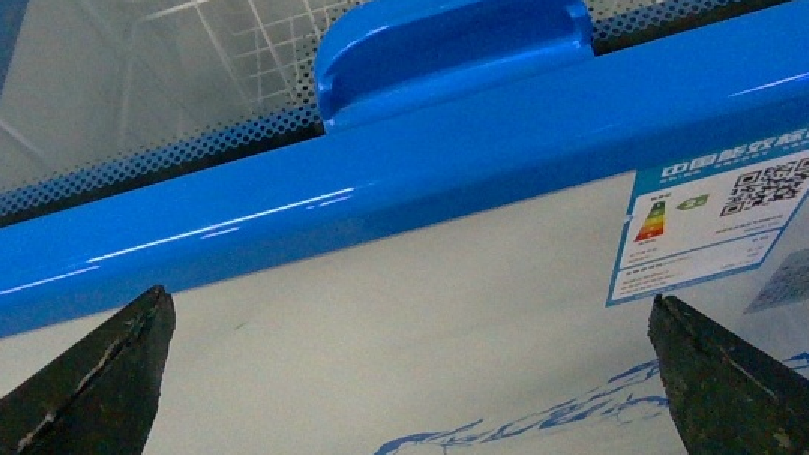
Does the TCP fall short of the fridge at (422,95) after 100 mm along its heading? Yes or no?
no
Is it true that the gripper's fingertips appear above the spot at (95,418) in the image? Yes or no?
yes
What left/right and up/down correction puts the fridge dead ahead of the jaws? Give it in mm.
right: 10 mm / up: 6 mm
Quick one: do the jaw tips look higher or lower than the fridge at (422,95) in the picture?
lower
